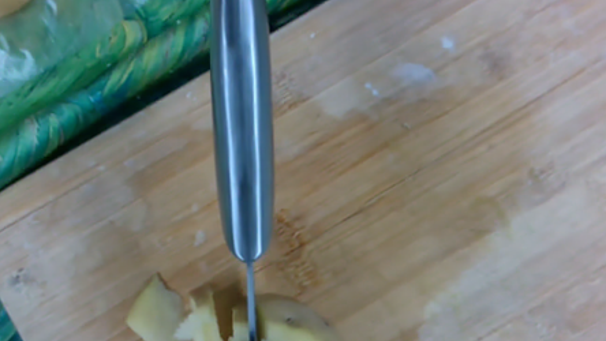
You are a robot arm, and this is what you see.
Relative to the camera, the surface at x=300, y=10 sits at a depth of 30.1 cm.
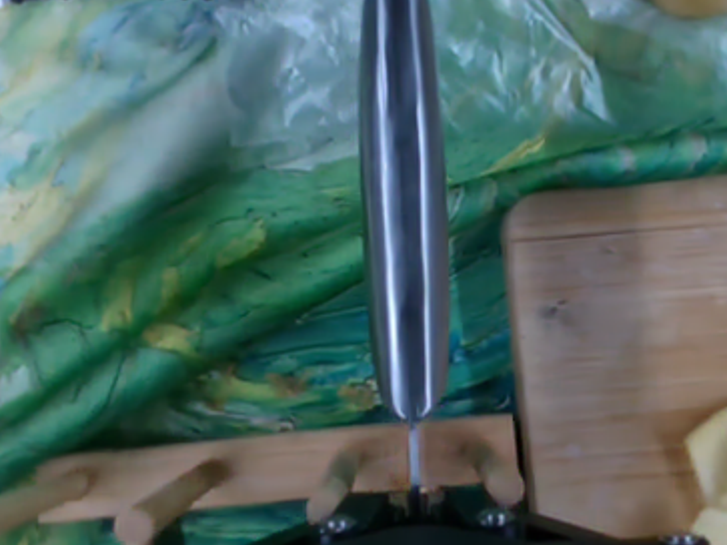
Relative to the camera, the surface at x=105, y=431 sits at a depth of 30.6 cm.
